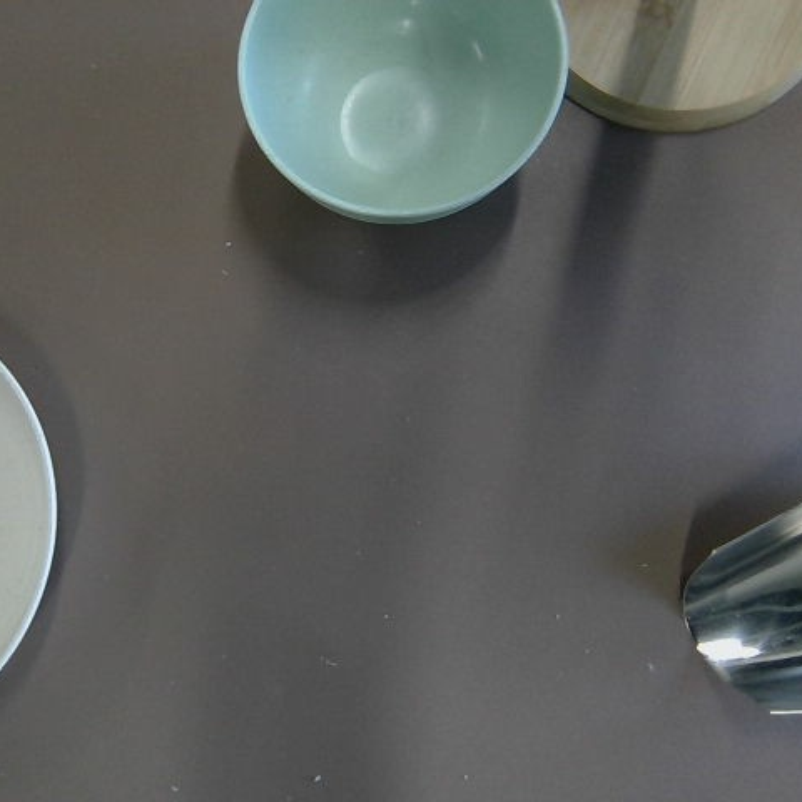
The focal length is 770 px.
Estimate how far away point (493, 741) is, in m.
0.336
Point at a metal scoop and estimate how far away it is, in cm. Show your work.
Pixel: (767, 602)
Opposite edges: (766, 523), (766, 707)
Apparent size = 707 - 523 = 184 px
Physical size ≈ 7.6 cm
Depth = focal length · physical size / apparent size = 770 · 7.6 / 184 = 31.8 cm
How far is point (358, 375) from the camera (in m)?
0.360
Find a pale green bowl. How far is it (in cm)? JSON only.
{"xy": [395, 107], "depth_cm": 36.6}
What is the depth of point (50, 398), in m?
0.373
